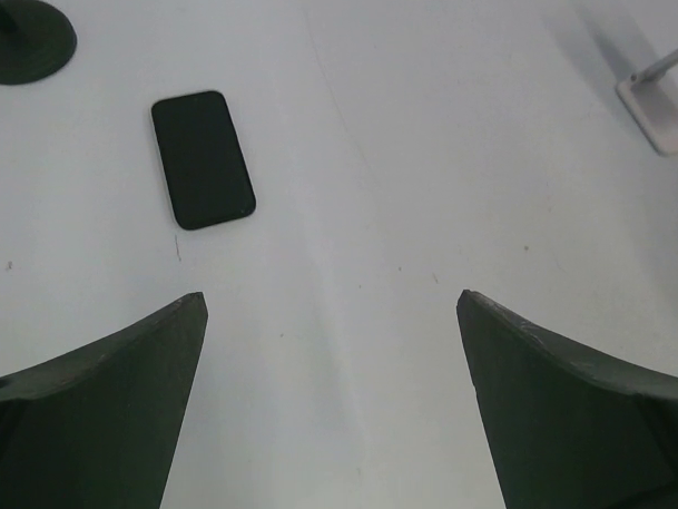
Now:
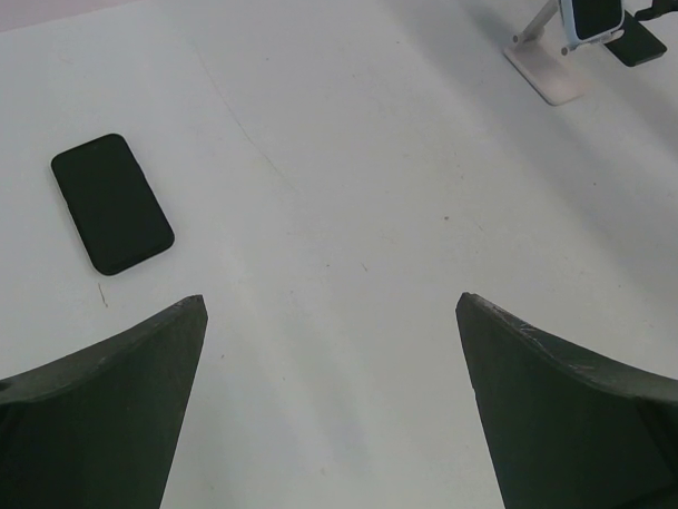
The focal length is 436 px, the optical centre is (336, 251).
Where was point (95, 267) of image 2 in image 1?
[176, 220]
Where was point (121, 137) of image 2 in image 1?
[222, 96]
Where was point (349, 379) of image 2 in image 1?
[399, 387]
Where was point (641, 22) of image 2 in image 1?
out of view
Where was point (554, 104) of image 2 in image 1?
[664, 153]
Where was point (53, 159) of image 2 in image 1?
[154, 104]
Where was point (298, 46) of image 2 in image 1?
[410, 39]
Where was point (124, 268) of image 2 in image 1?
[202, 226]
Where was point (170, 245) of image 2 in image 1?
[251, 213]
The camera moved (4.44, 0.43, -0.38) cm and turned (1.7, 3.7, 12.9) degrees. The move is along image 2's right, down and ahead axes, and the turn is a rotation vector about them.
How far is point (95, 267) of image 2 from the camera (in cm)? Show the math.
Same point in image 1: (176, 220)
Lens distortion: small
Without the rotation = (176, 220) rotated by (-1.7, -3.7, -12.9) degrees = (142, 273)
Shift in x = 142 - 95 = 47 px
Pixels from centre = 142 - 336 = -194 px
Depth = (focal length × move right - pixels from centre × move ahead) / shift = (436 × 4.44 - (-194) × (-0.38)) / 47 = (1935.84 - 73.72) / 47 = 1862.12 / 47 = 39.6 cm
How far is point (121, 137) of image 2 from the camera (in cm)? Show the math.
Same point in image 1: (222, 96)
Lens distortion: small
Without the rotation = (222, 96) rotated by (-1.7, -3.7, -12.9) degrees = (162, 140)
Shift in x = 162 - 121 = 41 px
Pixels from centre = 162 - 336 = -174 px
Depth = (focal length × move right - pixels from centre × move ahead) / shift = (436 × 4.44 - (-174) × (-0.38)) / 41 = (1935.84 - 66.12) / 41 = 1869.72 / 41 = 45.6 cm
